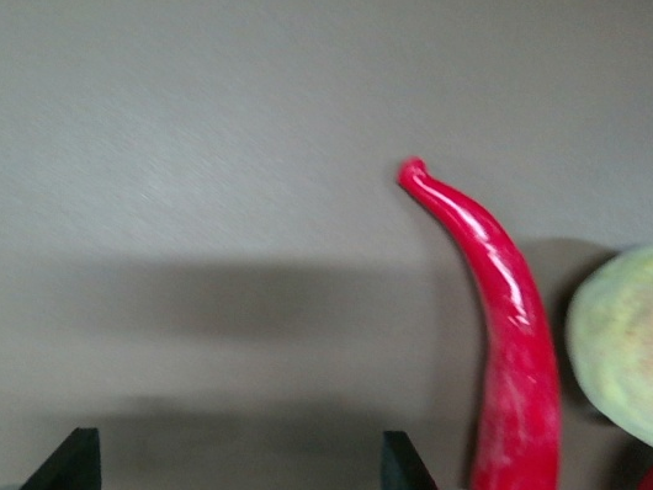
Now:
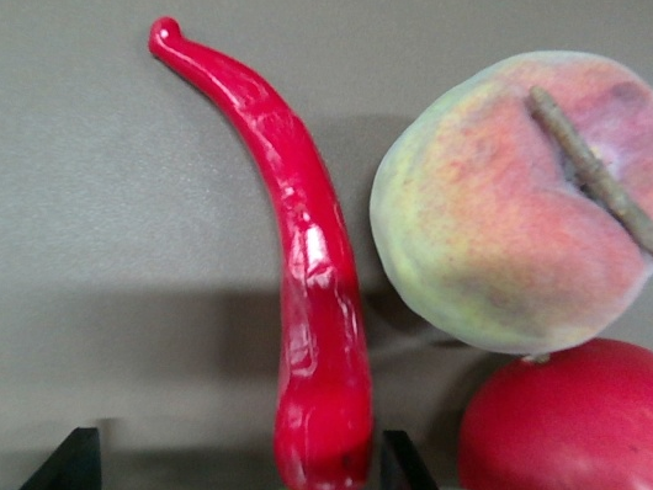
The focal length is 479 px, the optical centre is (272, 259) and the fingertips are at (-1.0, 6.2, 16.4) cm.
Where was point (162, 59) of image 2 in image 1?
[406, 189]
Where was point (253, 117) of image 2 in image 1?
[488, 250]
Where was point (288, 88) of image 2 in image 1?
[501, 212]
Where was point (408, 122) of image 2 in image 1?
[596, 249]
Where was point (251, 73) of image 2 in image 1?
[486, 212]
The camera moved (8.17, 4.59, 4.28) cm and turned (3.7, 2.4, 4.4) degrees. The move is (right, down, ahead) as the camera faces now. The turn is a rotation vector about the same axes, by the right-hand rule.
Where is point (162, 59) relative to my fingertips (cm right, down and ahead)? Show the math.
Same point in image 1: (406, 189)
Lens distortion: small
With the camera's turn undone = (406, 189) rotated by (-3.7, -2.4, -4.4) degrees = (379, 212)
Shift in x = 379 - 162 = 217 px
Pixels from centre = 379 - 272 = 107 px
Depth = (focal length * move right - pixels from centre * move ahead) / shift = (479 * 8.17 - 107 * 4.28) / 217 = (3913.43 - 457.96) / 217 = 3455.47 / 217 = 15.9 cm
Right of the camera = (x - centre x) * depth / focal length = (162 - 272) * 15.9 / 479 = -3.7 cm
Down from the camera = (y - centre y) * depth / focal length = (59 - 259) * 15.9 / 479 = -6.6 cm
From the fingertips = (right, down, depth) - fingertips = (-3.7, -6.6, 15.9) - (-1.0, 6.2, 16.4) = (-2.7, -12.8, -0.5) cm
Between the fingers? no
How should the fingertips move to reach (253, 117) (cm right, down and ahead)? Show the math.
Same point in image 1: (488, 250)
Lens distortion: small
With the camera's turn undone = (488, 250) rotated by (-3.7, -2.4, -4.4) degrees = (464, 265)
Shift in x = 464 - 253 = 211 px
Pixels from centre = 464 - 272 = 192 px
Depth = (focal length * move right - pixels from centre * move ahead) / shift = (479 * 8.17 - 192 * 4.28) / 211 = (3913.43 - 821.76) / 211 = 3091.67 / 211 = 14.7 cm
Right of the camera = (x - centre x) * depth / focal length = (253 - 272) * 14.7 / 479 = -0.6 cm
Down from the camera = (y - centre y) * depth / focal length = (117 - 259) * 14.7 / 479 = -4.4 cm
From the fingertips = (right, down, depth) - fingertips = (-0.6, -4.4, 14.7) - (-1.0, 6.2, 16.4) = (0.4, -10.6, -1.7) cm
Between the fingers? no
